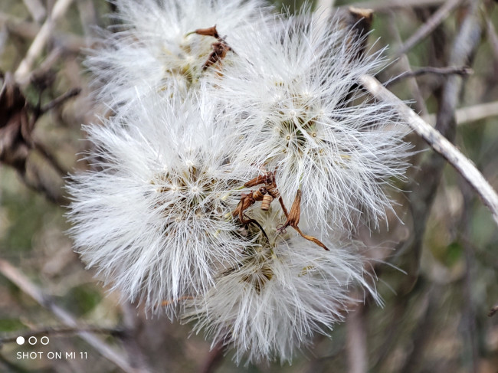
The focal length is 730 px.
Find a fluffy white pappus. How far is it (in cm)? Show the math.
Position in the image: (314, 120)
Edges: (257, 31), (377, 224)
Apparent size = sqrt((377 - 257)**2 + (224 - 31)**2) = 227 px
Real size ~ 2.1 cm
Depth = focal length * real size / apparent size = 730 * 2.1 / 227 = 6.8 cm
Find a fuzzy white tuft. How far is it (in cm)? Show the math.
Position in the image: (156, 202)
Edges: (147, 306), (165, 103)
Apparent size = sqrt((165 - 147)**2 + (306 - 103)**2) = 204 px
Real size ~ 2.0 cm
Depth = focal length * real size / apparent size = 730 * 2.0 / 204 = 7.2 cm
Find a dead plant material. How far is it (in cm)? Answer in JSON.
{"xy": [267, 201], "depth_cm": 6.3}
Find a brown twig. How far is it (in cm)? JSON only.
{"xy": [432, 71], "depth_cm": 7.2}
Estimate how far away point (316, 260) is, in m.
0.07
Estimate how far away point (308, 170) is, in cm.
6.7
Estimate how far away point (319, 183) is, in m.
0.07
